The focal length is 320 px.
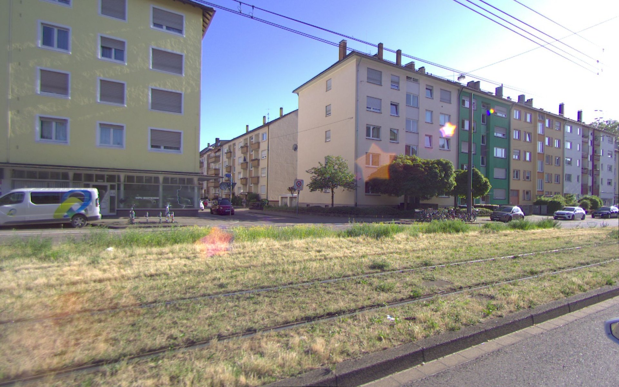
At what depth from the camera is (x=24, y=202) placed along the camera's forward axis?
1573 cm

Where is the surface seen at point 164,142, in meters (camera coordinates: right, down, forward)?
(-10.73, -3.77, 23.20)

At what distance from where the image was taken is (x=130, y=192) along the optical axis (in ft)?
72.1

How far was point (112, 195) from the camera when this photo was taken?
71.6ft

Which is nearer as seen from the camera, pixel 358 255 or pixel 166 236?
pixel 358 255

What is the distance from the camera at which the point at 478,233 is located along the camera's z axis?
45.4 feet

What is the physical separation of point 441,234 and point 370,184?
17753 millimetres

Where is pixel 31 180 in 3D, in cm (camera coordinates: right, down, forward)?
(-1733, -94, 1964)

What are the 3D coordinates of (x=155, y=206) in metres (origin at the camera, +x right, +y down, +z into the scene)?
(-11.24, 0.76, 22.77)

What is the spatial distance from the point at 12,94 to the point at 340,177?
22.7 meters

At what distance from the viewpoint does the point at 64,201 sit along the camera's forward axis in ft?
54.4

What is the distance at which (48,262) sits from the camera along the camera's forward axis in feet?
21.5

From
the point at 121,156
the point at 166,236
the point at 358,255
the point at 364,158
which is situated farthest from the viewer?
the point at 364,158

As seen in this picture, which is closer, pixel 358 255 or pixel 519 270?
pixel 519 270

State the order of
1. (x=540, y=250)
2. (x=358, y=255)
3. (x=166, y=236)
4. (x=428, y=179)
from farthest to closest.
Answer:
(x=428, y=179)
(x=540, y=250)
(x=166, y=236)
(x=358, y=255)

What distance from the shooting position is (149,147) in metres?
22.7

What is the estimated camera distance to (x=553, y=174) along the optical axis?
54087mm

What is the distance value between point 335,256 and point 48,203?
54.0ft

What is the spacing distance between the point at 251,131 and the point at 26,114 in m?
38.1

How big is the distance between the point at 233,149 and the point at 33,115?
46.4 metres

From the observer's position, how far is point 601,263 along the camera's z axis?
755 centimetres

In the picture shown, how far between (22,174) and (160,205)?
347 inches
